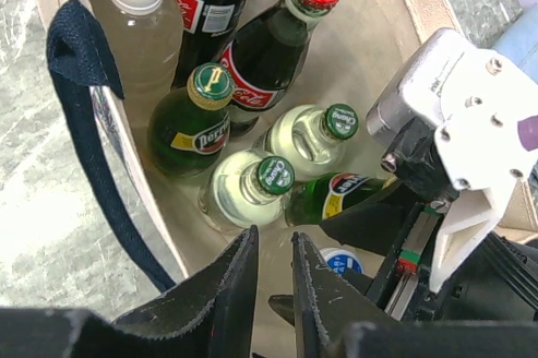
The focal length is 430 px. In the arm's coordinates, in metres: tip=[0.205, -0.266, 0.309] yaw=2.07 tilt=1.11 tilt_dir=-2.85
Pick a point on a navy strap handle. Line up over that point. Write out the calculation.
Navy strap handle: pixel (79, 55)
Spot straight below the gripper: (171, 259)
Error right in the picture ≈ -0.073 m
Error up in the picture ≈ 0.074 m
Picture right, in the arm's axes = (cos(yaw), sin(yaw)) = (cos(2.07), sin(2.07)) = (-0.479, 0.878)
Picture up, in the arm's axes = (-sin(yaw), cos(yaw)) = (-0.878, -0.479)
Move = error right · picture right + error up · picture up = -0.073 · (-0.479, 0.878) + 0.074 · (-0.878, -0.479) = (-0.030, -0.100) m
Target = tip + move = (0.205, -0.266) + (-0.030, -0.100) = (0.175, -0.366) m
Length of the move = √((-0.030)² + (-0.100)²) = 0.104 m
Lined up to begin with (within 0.02 m)? 0.104 ≥ 0.02, so no
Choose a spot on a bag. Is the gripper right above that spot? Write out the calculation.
Bag: pixel (394, 3)
Spot straight below the gripper: (171, 259)
Error right in the picture ≈ 0.103 m
Error up in the picture ≈ 0.161 m
Picture right, in the arm's axes = (cos(yaw), sin(yaw)) = (cos(2.07), sin(2.07)) = (-0.479, 0.878)
Picture up, in the arm's axes = (-sin(yaw), cos(yaw)) = (-0.878, -0.479)
Move = error right · picture right + error up · picture up = 0.103 · (-0.479, 0.878) + 0.161 · (-0.878, -0.479) = (-0.191, 0.013) m
Target = tip + move = (0.205, -0.266) + (-0.191, 0.013) = (0.014, -0.253) m
Length of the move = √((-0.191)² + 0.013²) = 0.191 m
Lined up (within 0.02 m)? 0.191 ≥ 0.02, so no
